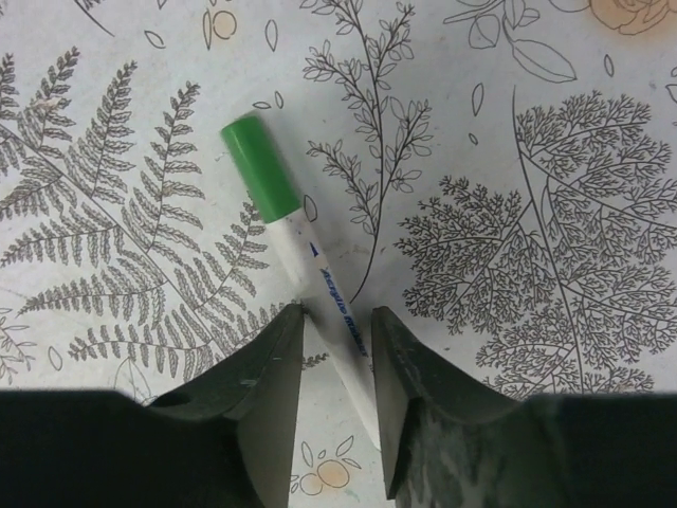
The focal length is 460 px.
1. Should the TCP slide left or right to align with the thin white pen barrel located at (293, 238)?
left
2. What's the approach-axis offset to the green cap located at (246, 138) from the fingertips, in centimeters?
~3.1 centimeters
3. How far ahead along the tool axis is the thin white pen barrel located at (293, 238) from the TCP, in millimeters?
~13 millimeters
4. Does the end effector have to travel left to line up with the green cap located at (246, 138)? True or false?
true
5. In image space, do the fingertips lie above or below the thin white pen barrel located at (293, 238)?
below
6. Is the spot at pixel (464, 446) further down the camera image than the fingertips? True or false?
true
